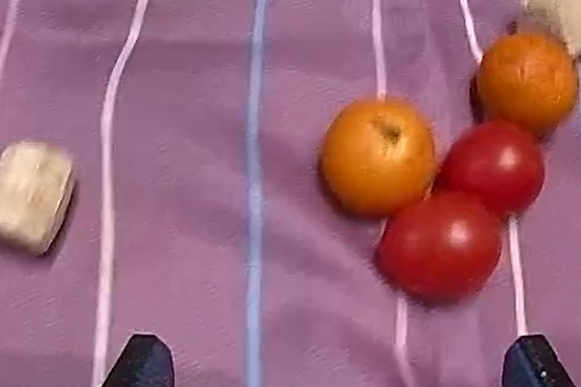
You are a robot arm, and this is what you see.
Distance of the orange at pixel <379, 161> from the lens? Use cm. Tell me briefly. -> 17.9 centimetres or so.
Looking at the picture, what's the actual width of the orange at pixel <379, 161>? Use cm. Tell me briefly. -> Close to 3.4 centimetres.
